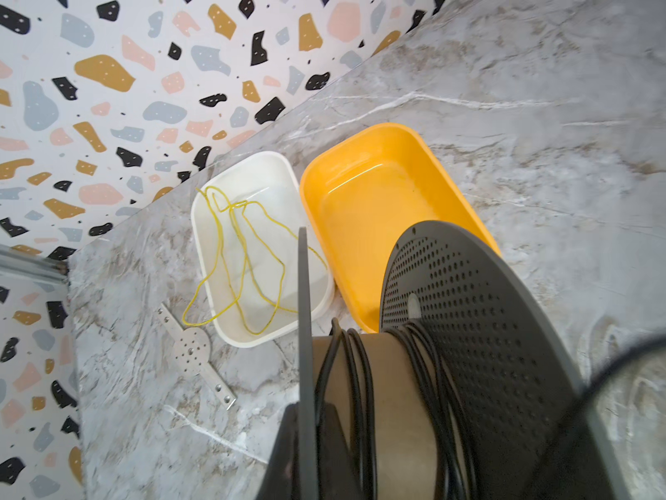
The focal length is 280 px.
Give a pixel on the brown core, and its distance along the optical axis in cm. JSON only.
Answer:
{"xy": [391, 390], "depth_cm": 11.5}

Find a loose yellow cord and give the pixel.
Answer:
[244,243]

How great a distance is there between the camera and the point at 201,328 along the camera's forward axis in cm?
40.5

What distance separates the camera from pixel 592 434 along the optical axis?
6.4 centimetres

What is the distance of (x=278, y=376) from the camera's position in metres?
0.364

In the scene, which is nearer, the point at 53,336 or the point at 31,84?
the point at 31,84

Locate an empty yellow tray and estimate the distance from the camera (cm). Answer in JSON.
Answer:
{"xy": [374, 207], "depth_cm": 40.6}

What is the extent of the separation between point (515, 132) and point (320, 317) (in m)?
0.351

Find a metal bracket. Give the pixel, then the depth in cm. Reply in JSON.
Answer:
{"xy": [197, 351], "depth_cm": 39.4}

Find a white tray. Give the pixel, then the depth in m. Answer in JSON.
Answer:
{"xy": [266, 173], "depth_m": 0.437}

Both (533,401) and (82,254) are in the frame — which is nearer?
(533,401)

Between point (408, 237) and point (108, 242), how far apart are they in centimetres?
59.2

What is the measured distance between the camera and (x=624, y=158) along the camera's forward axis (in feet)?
1.188

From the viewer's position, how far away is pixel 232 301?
1.274 ft

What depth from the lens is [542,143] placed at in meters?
0.390

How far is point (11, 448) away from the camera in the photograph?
14.30 inches

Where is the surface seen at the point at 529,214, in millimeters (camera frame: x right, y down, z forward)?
(239, -39, 364)

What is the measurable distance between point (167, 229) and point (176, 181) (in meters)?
0.100

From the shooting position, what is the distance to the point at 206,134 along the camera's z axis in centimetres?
49.2

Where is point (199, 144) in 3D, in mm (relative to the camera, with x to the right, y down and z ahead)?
(-245, -176, 500)

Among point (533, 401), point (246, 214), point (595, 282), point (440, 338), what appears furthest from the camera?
point (246, 214)

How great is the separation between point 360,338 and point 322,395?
0.039 m
